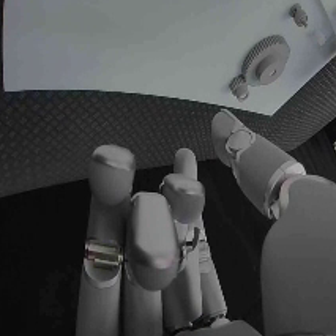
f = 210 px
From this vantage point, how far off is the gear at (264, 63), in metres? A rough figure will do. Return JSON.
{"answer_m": 0.20}

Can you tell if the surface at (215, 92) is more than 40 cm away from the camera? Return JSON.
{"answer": false}

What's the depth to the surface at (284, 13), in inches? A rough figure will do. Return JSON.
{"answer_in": 7}

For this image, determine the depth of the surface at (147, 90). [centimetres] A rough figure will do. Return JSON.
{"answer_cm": 21}

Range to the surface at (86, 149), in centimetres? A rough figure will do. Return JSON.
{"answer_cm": 24}

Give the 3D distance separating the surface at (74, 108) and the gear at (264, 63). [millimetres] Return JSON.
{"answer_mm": 191}

